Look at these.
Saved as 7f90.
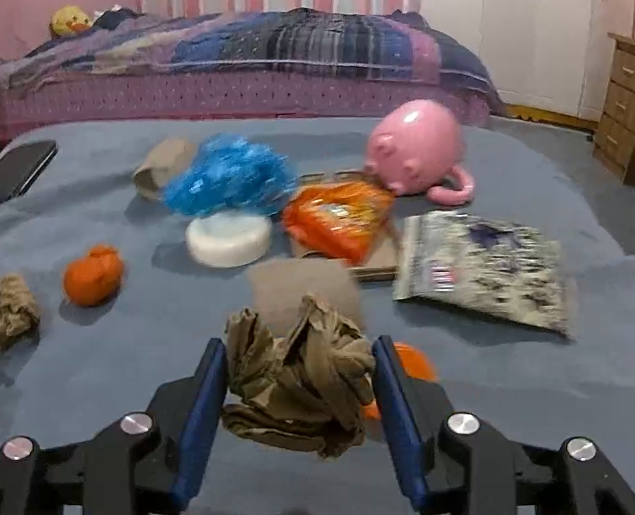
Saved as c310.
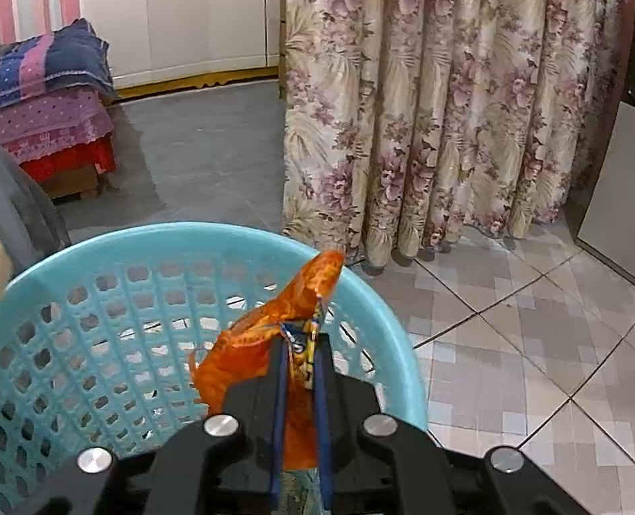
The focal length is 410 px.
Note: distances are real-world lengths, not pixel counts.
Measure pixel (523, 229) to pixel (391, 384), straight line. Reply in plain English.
102.0 cm or so.

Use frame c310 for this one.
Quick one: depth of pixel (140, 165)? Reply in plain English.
About 150.1 cm from the camera.

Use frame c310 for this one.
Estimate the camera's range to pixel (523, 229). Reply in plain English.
103.6 cm or so.

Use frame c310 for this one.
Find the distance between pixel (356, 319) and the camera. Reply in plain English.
It's roughly 21.6 cm from the lens.

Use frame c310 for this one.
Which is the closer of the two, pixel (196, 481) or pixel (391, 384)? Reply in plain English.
Pixel (196, 481) is closest.

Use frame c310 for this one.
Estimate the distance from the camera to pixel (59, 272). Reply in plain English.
Its depth is about 22.7 cm.

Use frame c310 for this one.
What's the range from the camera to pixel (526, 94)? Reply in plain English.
About 82.1 cm.

